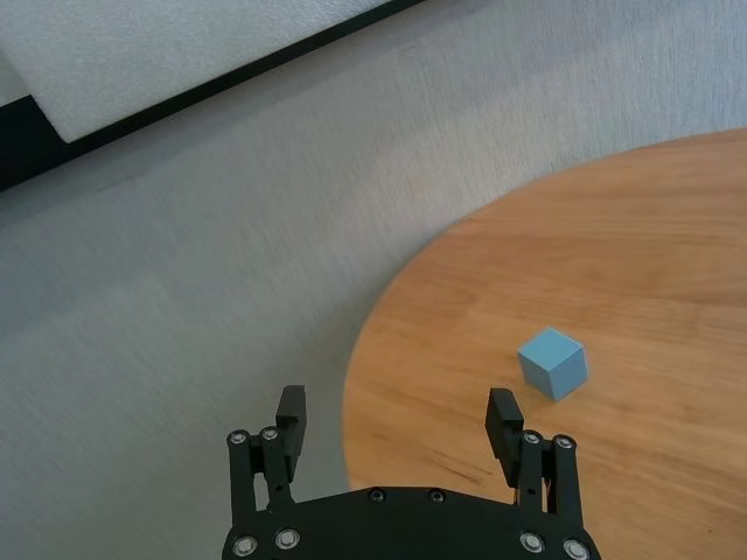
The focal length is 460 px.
The span of the blue block from edge to edge is 4.3 cm.
As far as I can tell, the blue block is 29.0 cm from the camera.
